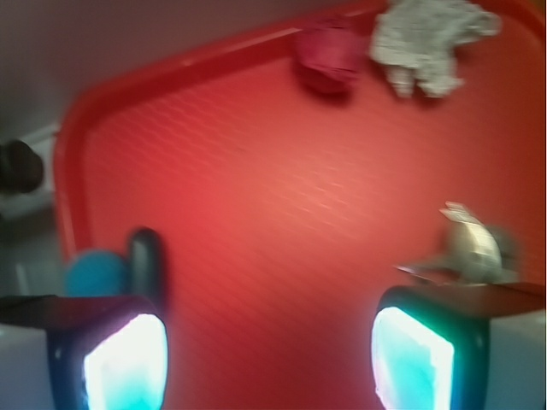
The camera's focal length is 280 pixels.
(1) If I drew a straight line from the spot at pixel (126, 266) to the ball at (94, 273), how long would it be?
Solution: roughly 2.0 cm
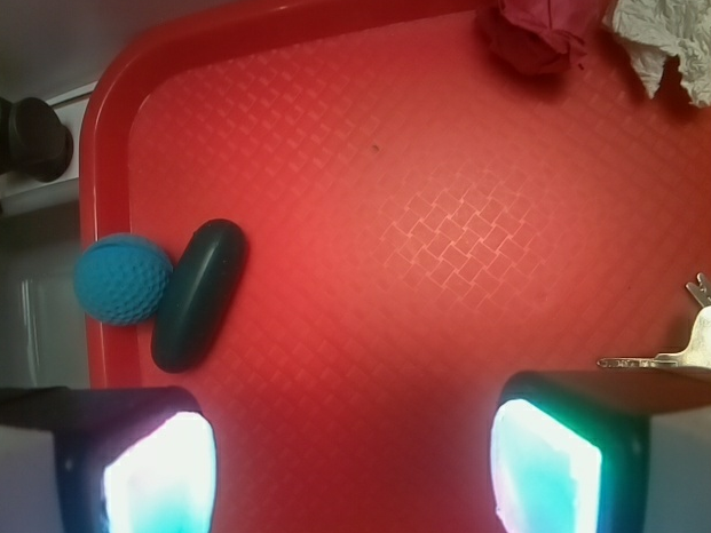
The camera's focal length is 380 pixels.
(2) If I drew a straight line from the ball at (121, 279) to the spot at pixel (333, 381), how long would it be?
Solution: roughly 10.2 cm
